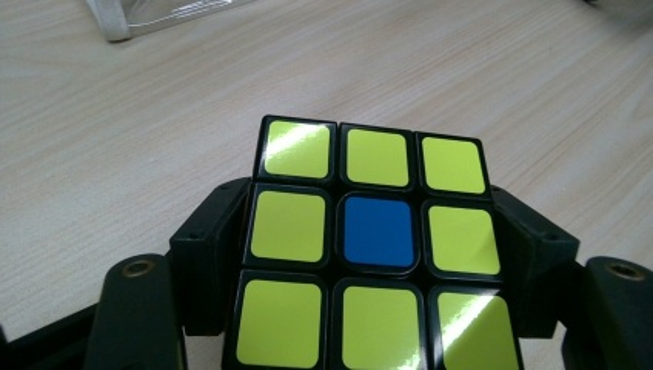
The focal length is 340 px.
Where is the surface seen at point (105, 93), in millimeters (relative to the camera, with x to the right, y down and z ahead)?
(-98, -41, 147)

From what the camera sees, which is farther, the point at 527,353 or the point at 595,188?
the point at 595,188

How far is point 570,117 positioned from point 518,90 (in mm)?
30

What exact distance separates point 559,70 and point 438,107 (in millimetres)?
85

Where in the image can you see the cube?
[373, 238]

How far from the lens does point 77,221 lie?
4.77 inches

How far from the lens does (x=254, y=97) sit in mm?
155

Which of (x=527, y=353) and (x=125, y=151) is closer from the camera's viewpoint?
(x=527, y=353)

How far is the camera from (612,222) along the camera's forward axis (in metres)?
0.147

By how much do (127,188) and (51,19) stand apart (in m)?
0.106

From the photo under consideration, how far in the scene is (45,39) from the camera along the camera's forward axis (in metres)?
0.157

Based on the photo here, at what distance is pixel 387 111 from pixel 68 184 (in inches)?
5.37

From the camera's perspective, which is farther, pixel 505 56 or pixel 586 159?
pixel 505 56

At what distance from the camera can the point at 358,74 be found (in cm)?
16.9

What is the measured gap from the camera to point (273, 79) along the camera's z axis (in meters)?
0.161

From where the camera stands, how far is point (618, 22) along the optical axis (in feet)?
0.709

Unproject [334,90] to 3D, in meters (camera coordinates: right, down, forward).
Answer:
(0.004, -0.046, 0.163)

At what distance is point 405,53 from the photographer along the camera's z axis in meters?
0.180
